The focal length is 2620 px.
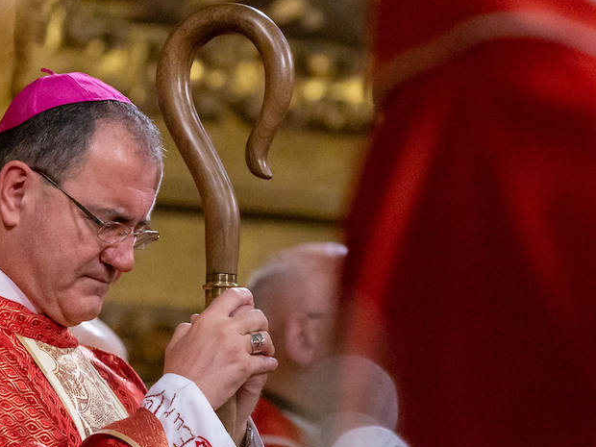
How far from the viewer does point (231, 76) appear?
10135 millimetres

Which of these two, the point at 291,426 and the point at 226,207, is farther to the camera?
the point at 291,426

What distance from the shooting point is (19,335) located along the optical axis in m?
4.87

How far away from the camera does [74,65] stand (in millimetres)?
9798

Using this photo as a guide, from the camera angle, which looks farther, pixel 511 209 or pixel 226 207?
pixel 226 207

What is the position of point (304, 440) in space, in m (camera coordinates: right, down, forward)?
(0.02, 0.58, 7.02)

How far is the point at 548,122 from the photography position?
7.49ft

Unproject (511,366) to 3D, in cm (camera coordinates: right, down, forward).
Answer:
(19, 13, 230)

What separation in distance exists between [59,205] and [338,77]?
5.84 meters

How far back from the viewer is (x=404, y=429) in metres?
2.48

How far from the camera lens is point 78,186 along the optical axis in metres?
4.87

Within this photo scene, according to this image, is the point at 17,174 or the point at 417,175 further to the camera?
the point at 17,174

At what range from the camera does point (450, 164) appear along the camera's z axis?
2.39m

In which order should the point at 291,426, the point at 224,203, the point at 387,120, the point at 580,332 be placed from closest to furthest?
the point at 580,332 → the point at 387,120 → the point at 224,203 → the point at 291,426

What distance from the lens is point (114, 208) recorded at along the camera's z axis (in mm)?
4903

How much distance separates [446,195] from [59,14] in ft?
24.9

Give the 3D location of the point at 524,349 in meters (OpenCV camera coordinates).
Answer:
(0.20, 0.11, 2.28)

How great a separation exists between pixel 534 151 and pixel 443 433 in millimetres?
271

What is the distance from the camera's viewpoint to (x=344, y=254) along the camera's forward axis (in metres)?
2.67

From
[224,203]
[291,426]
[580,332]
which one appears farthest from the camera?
[291,426]

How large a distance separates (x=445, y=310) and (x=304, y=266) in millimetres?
5866

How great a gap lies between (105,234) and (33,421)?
553 millimetres

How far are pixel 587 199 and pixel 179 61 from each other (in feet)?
7.06
